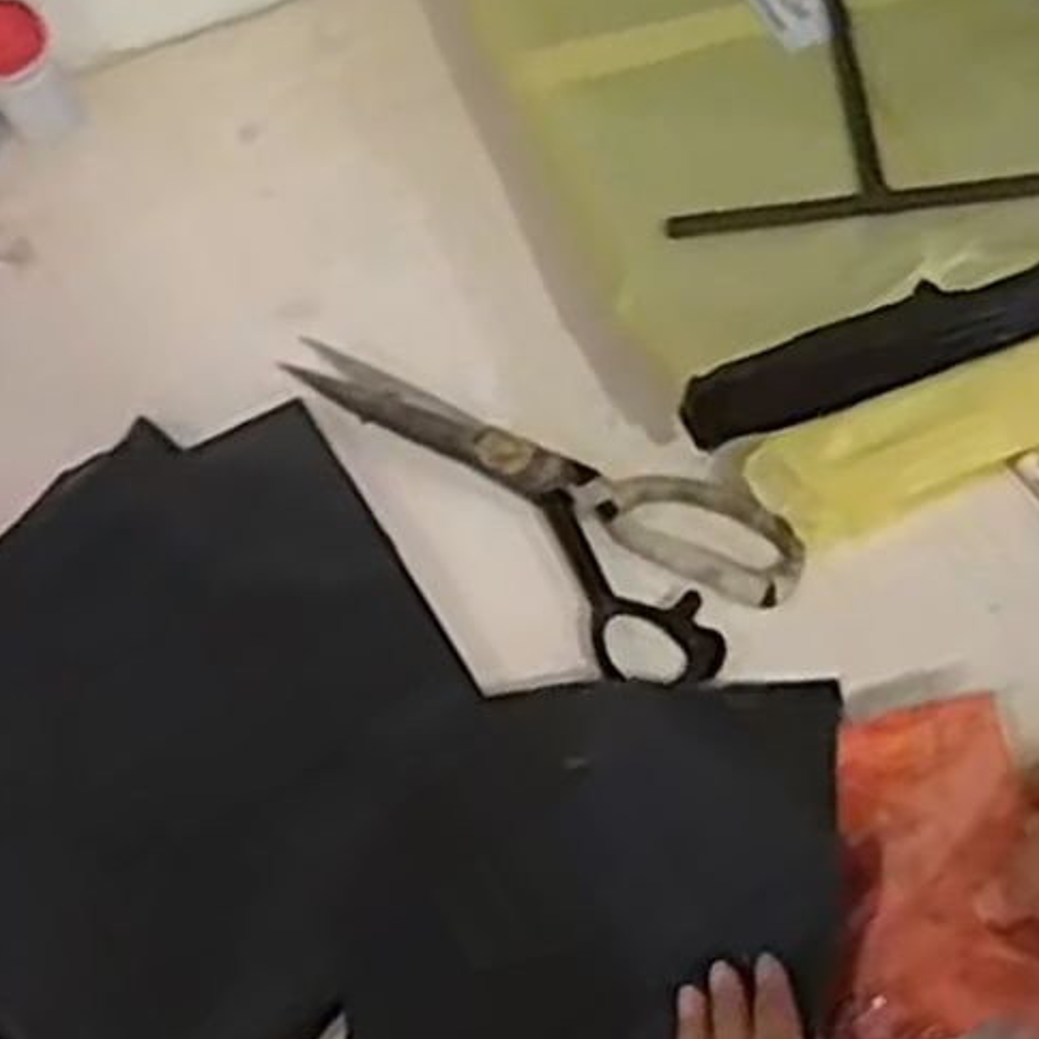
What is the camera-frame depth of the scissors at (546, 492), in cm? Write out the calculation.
Edge pixels: (314, 339), (709, 684)
Physical size across the line of sight ≈ 22.5 cm
Apparent size = √((709 − 314)² + (684 − 339)²) = 524 px
Focal length ≈ 1600 px
Distance = focal length × physical size ÷ apparent size = 1600 × 22.5 ÷ 524 = 68.7 cm
